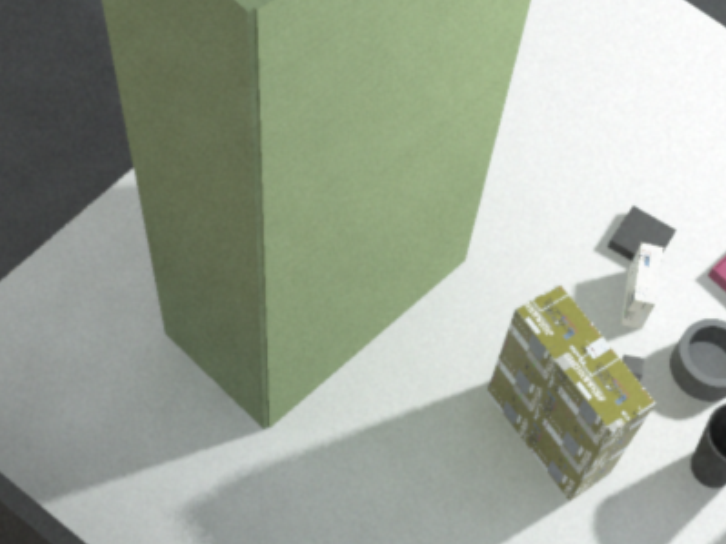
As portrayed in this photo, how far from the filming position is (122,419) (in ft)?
5.09

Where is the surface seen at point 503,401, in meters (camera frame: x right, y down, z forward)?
(0.173, 0.161, 1.557)

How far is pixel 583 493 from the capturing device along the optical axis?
5.023 ft

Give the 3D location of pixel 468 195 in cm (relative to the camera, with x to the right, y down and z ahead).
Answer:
(12.6, -9.1, 150.7)

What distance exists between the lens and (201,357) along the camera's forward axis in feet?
5.10

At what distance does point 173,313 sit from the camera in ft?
4.99

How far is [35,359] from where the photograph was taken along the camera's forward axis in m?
1.58

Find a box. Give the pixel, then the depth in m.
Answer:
(566,392), 1.378 m

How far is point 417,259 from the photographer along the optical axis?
1.53 m

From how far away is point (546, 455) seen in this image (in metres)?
1.52

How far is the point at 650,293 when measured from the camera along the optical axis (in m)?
1.59
